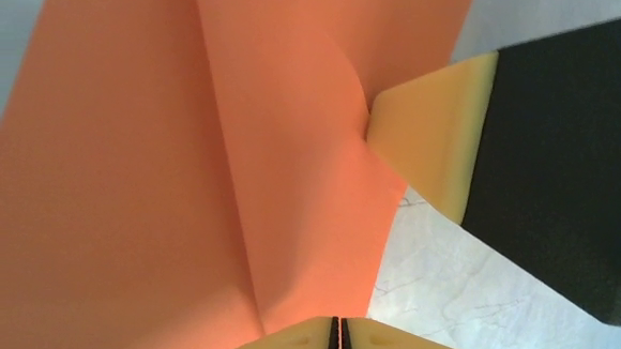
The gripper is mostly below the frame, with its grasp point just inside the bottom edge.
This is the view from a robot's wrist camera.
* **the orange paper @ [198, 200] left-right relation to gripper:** left
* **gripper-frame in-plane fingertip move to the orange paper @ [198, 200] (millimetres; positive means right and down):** [-31, -28]
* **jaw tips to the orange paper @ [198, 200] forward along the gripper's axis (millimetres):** 13
